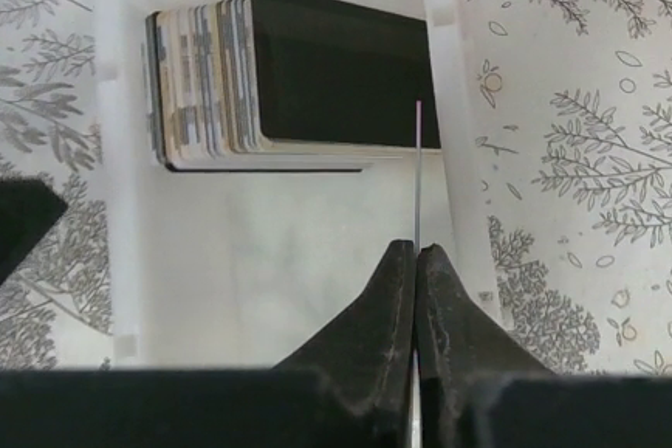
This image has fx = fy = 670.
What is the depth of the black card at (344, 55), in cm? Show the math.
Actual size ≈ 5.0 cm
Edge pixels: (340, 142), (347, 3)
Size in pixels = √((347 - 340)² + (142 - 3)²) = 139 px
Distance from the camera = focal length × actual size / size in pixels = 670 × 5.0 / 139 = 24.1 cm
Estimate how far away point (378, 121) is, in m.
0.239
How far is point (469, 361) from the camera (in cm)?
8.2
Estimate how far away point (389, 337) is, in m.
0.090
